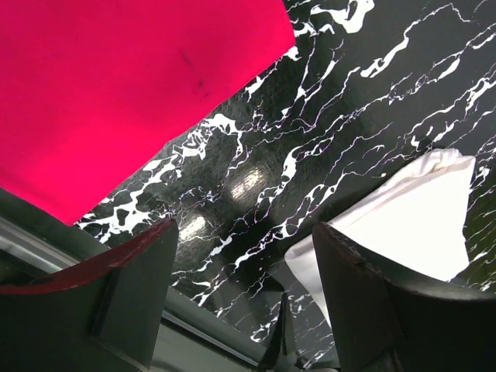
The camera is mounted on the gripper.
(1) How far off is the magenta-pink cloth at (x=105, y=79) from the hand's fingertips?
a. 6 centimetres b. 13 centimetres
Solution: b
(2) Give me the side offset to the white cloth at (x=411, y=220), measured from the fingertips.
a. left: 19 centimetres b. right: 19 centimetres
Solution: b
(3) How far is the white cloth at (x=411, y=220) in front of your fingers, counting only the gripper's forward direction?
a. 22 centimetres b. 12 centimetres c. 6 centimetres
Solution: b
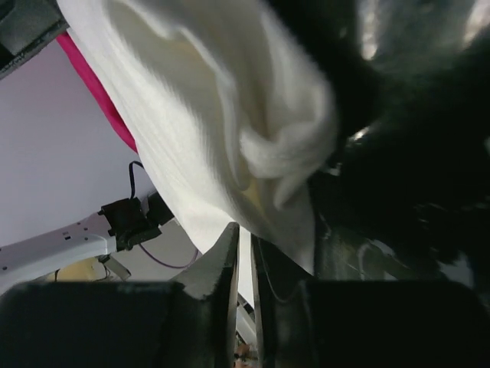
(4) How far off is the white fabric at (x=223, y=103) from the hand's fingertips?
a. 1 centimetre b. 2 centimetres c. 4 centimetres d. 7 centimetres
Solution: d
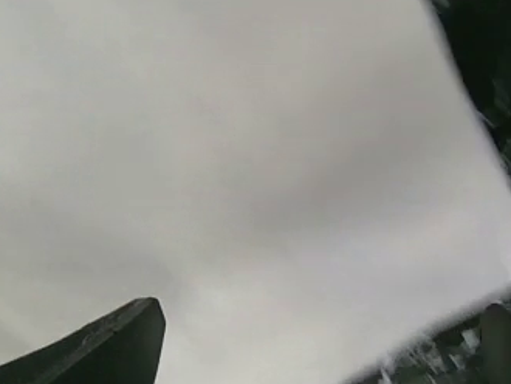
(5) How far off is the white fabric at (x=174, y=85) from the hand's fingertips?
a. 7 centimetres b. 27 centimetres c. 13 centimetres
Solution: c
